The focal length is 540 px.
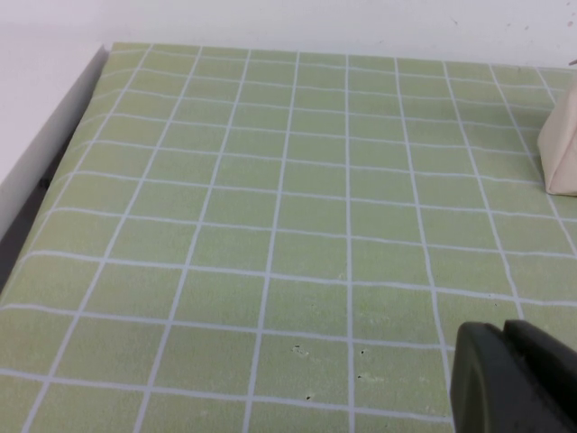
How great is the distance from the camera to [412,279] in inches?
13.39

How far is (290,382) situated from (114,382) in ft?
0.29

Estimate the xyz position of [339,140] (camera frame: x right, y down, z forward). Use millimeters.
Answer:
(46, -70, 458)

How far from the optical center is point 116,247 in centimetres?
34.9

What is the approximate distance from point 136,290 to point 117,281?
0.046 feet

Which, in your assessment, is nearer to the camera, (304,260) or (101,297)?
(101,297)

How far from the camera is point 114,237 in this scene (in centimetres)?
35.6

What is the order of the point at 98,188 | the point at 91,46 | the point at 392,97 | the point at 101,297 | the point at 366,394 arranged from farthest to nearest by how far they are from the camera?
the point at 91,46
the point at 392,97
the point at 98,188
the point at 101,297
the point at 366,394

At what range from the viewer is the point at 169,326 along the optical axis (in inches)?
11.98

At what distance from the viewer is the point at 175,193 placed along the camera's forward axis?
1.293ft

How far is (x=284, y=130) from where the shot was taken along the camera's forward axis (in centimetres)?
46.5

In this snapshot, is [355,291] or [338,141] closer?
[355,291]

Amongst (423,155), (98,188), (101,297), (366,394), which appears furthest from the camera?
(423,155)

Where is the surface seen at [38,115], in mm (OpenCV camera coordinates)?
(-207, -91, 460)

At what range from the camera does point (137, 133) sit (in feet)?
1.48

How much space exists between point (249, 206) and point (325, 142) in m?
0.11

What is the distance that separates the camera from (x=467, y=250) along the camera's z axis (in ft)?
1.19

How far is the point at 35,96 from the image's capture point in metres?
0.48

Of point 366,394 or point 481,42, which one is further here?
point 481,42

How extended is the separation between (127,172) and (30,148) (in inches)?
3.36

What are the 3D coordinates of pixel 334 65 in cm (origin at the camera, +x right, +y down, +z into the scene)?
(5.1, -16.4, 56.4)

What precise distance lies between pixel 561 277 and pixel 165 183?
0.904ft

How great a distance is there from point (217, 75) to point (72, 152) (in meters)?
0.17
